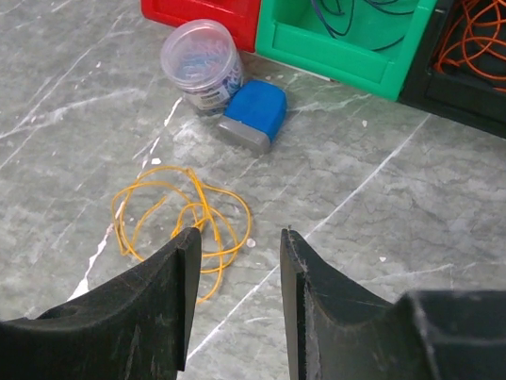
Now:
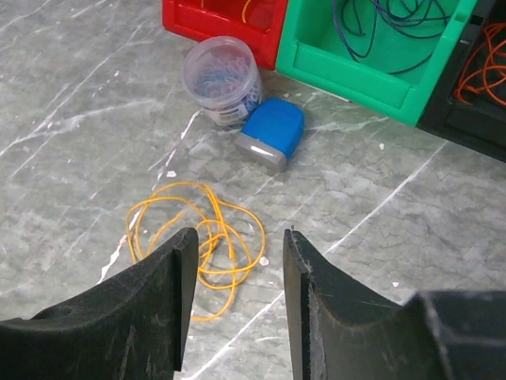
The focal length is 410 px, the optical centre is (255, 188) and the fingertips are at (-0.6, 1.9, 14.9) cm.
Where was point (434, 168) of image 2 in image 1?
[418, 142]
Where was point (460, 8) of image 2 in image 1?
out of view
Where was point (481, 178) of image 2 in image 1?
[464, 150]
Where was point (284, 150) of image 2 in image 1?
[267, 131]
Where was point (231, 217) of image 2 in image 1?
[216, 201]
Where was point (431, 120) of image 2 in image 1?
[411, 93]
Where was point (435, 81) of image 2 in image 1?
[413, 52]
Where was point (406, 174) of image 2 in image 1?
[390, 150]
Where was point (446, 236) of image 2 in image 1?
[431, 209]
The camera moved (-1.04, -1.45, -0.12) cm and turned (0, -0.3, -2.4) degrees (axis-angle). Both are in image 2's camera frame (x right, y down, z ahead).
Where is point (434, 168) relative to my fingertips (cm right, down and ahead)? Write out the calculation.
Same point in image 1: (418, 142)
Lens distortion: small
Without the rotation = (418, 142) rotated by (0, 0.3, 2.4) degrees = (422, 149)
Disparity in y = 149 − 168 = -19 px
Pixels from centre = 149 − 188 = -39 px
Depth = (focal length × move down − pixels from centre × move ahead) / disparity = (410 × (-1.45) − (-39) × (-0.12)) / (-19) = (-594.5 − 4.68) / (-19) = -599.18 / (-19) = 31.5 cm
Right of the camera ≈ 13.9 cm
Down from the camera ≈ -1.6 cm
From the fingertips = (right, down, depth) − fingertips = (13.9, -1.6, 31.5) − (-0.6, 1.9, 14.9) = (14.5, -3.5, 16.6) cm
Between the fingers? no
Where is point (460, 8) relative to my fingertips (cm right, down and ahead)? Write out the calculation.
Same point in image 1: out of view, so can't triangulate
Depth ≈ 26.6 cm
Right of the camera ≈ 13.5 cm
Down from the camera ≈ -11.8 cm
From the fingertips = (right, down, depth) − fingertips = (13.5, -11.8, 26.6) − (-0.6, 1.9, 14.9) = (14.1, -13.7, 11.7) cm
Between the fingers? no
